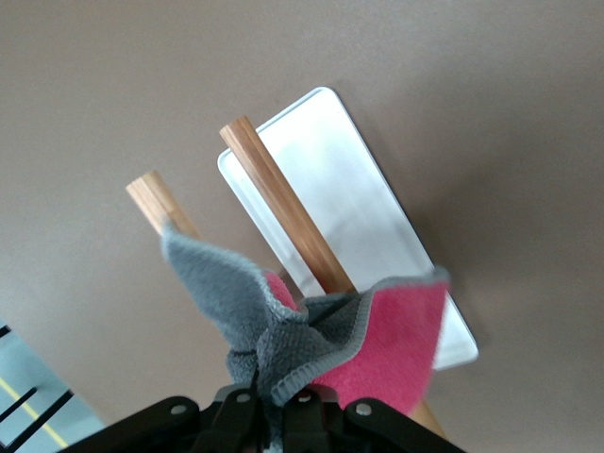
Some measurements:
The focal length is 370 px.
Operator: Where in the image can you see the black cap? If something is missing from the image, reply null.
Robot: null
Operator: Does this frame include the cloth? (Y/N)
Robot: Y
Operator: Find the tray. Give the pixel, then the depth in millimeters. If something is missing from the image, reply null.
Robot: column 340, row 180, 272 mm
